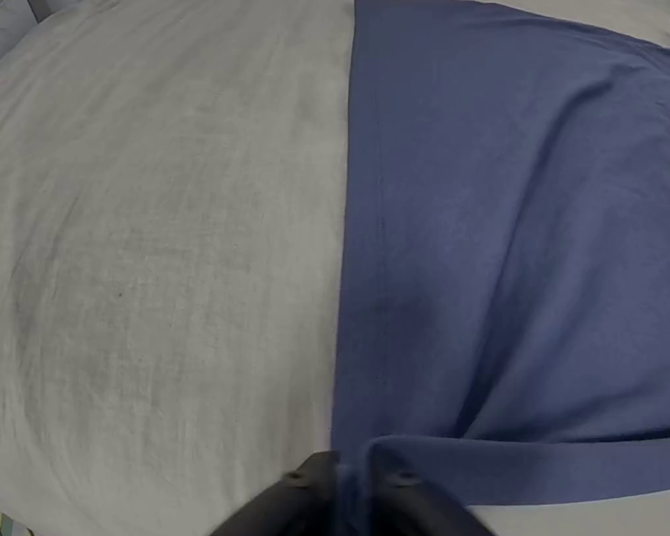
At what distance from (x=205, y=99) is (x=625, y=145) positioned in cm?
32.6

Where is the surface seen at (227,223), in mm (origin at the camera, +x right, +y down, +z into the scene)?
(-57, -24, 193)

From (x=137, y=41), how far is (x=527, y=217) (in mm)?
488

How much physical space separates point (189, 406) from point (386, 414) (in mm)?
82

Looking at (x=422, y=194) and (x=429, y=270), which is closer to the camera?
(x=429, y=270)

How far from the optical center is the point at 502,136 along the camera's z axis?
0.716 ft

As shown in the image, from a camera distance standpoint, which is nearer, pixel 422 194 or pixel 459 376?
pixel 459 376

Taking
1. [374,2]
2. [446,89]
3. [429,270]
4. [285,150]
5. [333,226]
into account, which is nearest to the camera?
[429,270]

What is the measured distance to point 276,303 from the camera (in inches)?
6.49

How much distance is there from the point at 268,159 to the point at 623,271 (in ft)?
0.693

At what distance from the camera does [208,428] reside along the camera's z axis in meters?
0.137

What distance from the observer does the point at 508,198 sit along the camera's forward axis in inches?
7.35

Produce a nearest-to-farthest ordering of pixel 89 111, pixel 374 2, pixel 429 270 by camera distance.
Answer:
pixel 429 270 → pixel 89 111 → pixel 374 2

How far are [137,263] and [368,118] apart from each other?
0.548 feet

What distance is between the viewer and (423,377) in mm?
138

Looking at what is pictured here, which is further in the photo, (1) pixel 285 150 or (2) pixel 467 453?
(1) pixel 285 150

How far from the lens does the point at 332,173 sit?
0.207 metres

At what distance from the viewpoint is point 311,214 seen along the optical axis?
0.191m

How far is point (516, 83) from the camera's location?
25.6 cm

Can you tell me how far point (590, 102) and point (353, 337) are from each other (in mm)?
282

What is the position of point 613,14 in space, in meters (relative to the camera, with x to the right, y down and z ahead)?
(0.437, -0.418, 0.393)

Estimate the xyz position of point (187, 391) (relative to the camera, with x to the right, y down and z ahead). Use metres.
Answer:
(-0.063, 0.052, 0.145)

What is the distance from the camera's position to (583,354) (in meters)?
0.138
